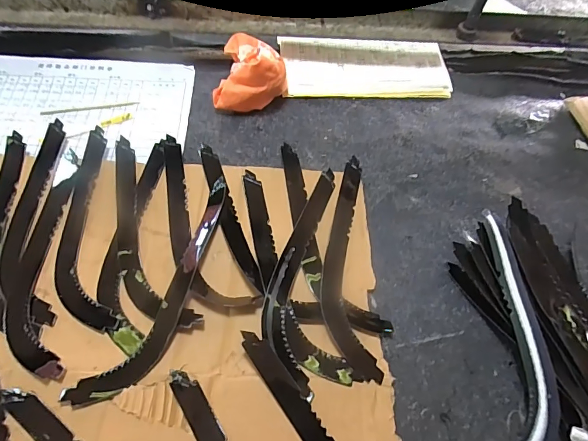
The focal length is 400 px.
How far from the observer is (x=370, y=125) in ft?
1.523

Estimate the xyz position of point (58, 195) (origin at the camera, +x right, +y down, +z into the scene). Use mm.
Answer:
(-225, -24, 380)

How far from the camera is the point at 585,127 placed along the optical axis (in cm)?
47.5

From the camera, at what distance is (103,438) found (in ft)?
0.912

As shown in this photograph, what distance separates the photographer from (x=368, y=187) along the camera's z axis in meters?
0.410

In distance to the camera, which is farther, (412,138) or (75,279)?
(412,138)

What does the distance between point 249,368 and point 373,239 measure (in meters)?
0.162

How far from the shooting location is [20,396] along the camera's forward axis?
0.287m

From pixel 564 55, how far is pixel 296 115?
401 millimetres

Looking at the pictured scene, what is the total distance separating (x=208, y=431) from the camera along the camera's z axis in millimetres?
282

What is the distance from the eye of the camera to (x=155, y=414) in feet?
0.936

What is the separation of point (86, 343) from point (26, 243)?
0.115 m

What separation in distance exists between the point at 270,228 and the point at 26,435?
236 millimetres

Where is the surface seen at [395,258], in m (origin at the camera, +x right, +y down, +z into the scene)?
(0.093, 0.035, 0.369)

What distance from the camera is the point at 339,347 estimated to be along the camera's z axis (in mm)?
314

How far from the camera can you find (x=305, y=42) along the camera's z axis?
51.5 cm

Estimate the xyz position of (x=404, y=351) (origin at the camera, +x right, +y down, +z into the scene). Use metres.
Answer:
(0.090, 0.106, 0.324)

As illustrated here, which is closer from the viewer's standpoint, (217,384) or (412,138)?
(217,384)

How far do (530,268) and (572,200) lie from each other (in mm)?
129

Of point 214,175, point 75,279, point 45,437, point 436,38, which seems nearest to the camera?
point 45,437

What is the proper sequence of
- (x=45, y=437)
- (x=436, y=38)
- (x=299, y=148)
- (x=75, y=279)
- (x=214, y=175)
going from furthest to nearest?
(x=436, y=38) → (x=299, y=148) → (x=214, y=175) → (x=75, y=279) → (x=45, y=437)

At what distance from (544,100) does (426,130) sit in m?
0.174

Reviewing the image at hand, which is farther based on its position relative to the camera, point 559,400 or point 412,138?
point 412,138
